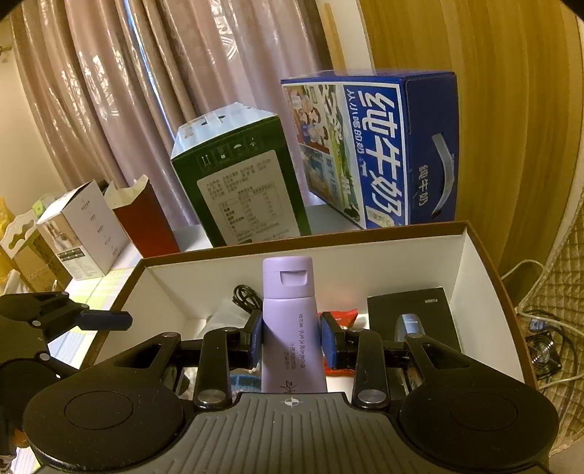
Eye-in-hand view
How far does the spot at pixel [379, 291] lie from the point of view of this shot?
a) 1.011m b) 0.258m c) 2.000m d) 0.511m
b
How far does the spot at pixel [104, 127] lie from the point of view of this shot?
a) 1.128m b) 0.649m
a
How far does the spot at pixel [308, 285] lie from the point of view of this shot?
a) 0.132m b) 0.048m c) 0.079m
a
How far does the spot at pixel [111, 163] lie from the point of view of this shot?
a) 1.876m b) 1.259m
b
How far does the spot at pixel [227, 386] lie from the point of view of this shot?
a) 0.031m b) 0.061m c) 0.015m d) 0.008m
b
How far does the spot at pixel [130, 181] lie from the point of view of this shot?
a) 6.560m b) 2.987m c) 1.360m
c
